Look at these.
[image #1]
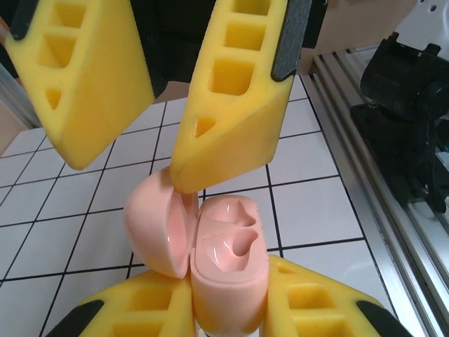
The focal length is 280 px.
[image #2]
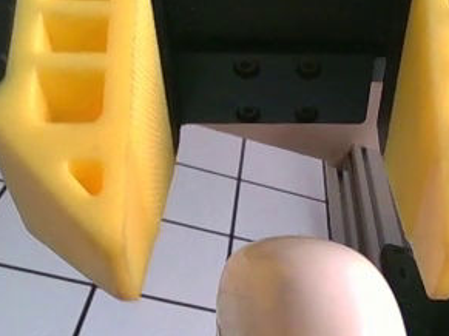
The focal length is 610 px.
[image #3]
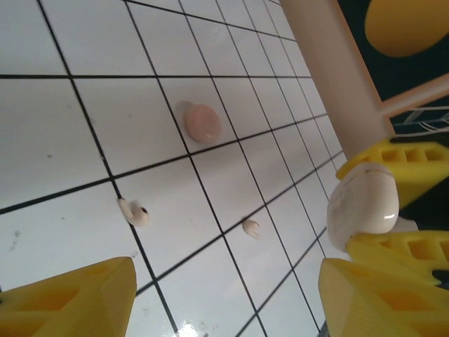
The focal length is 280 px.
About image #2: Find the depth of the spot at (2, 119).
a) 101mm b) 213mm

a

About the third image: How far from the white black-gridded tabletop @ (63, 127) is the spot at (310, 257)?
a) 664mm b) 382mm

b

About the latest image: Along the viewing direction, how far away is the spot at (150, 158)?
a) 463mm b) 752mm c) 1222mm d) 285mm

d

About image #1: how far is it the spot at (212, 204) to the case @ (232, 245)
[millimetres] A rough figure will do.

19mm

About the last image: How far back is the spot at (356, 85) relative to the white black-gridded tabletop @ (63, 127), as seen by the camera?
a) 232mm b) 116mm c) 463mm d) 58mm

c

